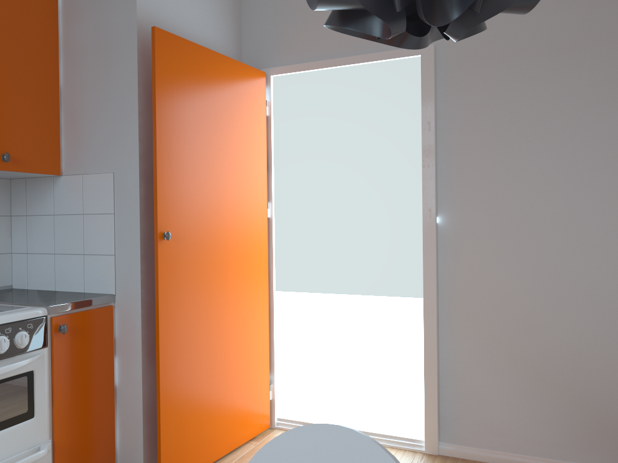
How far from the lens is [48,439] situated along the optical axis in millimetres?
2137

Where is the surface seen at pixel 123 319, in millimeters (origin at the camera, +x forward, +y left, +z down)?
(2455, 833, 397)

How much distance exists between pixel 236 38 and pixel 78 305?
1.76 meters

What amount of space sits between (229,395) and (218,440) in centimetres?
22

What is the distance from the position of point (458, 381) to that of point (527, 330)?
42 cm

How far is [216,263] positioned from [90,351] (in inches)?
27.5

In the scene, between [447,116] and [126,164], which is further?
[447,116]

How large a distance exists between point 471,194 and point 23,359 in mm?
2092

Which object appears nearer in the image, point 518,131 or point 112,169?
point 112,169

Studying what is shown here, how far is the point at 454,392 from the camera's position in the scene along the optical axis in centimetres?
279

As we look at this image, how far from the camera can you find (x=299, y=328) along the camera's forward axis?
11.7 metres

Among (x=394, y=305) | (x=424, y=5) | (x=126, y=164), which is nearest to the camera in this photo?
(x=424, y=5)

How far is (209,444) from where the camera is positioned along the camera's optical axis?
8.74ft

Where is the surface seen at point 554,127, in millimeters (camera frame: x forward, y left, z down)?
(2586, -1134, -481)

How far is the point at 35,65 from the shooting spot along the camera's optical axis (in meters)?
2.44

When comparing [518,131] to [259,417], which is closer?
[518,131]

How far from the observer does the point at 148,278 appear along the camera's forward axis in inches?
96.8

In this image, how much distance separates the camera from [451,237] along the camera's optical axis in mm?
2781

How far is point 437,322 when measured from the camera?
281cm

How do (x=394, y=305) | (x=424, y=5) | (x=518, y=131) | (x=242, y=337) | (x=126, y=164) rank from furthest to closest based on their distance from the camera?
1. (x=394, y=305)
2. (x=242, y=337)
3. (x=518, y=131)
4. (x=126, y=164)
5. (x=424, y=5)

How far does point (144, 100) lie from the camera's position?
2439mm

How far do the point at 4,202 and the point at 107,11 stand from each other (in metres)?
1.07

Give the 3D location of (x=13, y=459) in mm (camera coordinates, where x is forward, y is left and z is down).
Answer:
(1989, 1077, 832)
